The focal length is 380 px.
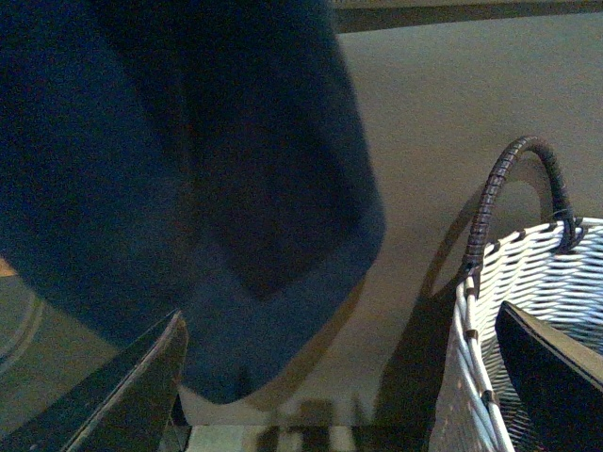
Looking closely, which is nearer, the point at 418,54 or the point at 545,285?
the point at 418,54

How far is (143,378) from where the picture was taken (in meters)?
0.075

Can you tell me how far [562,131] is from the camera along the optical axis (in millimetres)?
303

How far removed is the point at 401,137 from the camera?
304 millimetres

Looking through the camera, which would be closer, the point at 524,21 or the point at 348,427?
the point at 524,21

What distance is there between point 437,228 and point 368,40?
0.175 metres

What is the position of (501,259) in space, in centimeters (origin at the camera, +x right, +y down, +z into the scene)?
(15.9, 2.3, 29.7)

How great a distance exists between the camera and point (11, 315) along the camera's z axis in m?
0.390

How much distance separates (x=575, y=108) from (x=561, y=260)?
0.132 m

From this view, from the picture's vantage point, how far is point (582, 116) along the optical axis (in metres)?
0.297

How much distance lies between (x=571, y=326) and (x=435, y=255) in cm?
17.1

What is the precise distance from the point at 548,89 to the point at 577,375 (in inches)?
11.40

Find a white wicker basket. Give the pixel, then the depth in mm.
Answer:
(528, 275), 336 mm

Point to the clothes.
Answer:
(189, 188)

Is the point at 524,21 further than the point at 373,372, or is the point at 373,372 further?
the point at 373,372

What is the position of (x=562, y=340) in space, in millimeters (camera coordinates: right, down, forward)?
(56, 23, 79)

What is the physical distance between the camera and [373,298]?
1.290 feet

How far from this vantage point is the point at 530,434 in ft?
0.274

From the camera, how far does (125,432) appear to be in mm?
70
